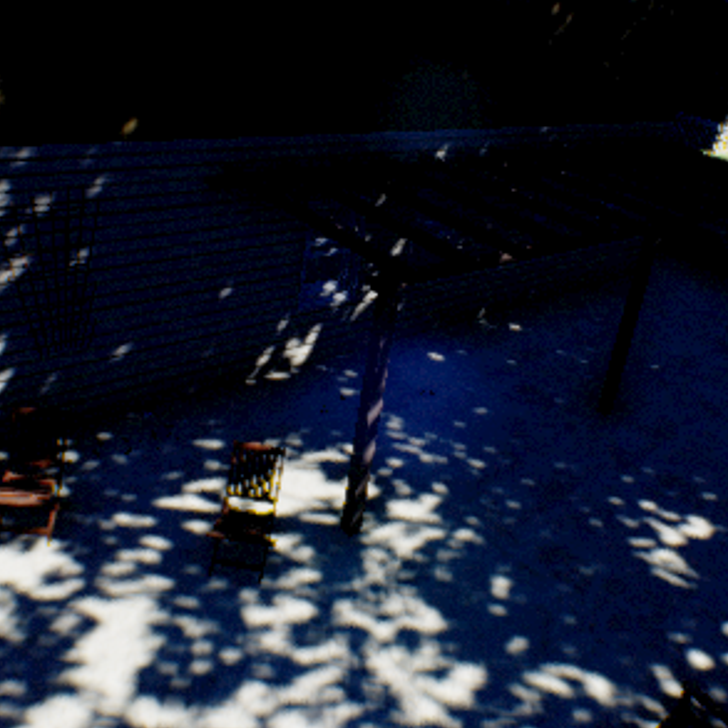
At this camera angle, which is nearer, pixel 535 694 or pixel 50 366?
pixel 535 694

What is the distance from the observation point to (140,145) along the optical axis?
8687mm

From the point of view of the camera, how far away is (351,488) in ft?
28.6

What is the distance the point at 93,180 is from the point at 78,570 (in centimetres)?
391

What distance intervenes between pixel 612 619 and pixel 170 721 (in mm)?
4273

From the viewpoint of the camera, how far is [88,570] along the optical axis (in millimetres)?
8149

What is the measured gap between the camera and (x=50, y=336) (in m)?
9.20

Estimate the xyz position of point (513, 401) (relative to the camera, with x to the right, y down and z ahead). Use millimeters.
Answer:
(2226, 474, 11823)

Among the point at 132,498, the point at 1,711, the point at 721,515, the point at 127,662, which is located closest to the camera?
the point at 1,711

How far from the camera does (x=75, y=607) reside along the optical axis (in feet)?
25.5

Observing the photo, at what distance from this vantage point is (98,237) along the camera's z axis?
352 inches

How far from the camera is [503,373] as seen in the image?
1250 centimetres

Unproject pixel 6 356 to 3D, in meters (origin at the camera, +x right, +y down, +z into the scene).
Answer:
(-3.83, -0.16, 8.99)

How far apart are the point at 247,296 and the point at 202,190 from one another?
173 centimetres

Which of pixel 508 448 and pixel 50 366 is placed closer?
pixel 50 366

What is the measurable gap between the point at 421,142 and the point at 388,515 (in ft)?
17.5

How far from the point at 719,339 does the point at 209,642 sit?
11185 millimetres

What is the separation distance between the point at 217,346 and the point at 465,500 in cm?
379

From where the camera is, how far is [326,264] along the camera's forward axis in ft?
50.5

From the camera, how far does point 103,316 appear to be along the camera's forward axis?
948cm

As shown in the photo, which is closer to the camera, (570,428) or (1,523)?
(1,523)

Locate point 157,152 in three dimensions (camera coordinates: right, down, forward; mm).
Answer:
(-2303, -2419, 8856)

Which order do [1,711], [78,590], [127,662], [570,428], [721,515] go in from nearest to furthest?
[1,711] < [127,662] < [78,590] < [721,515] < [570,428]
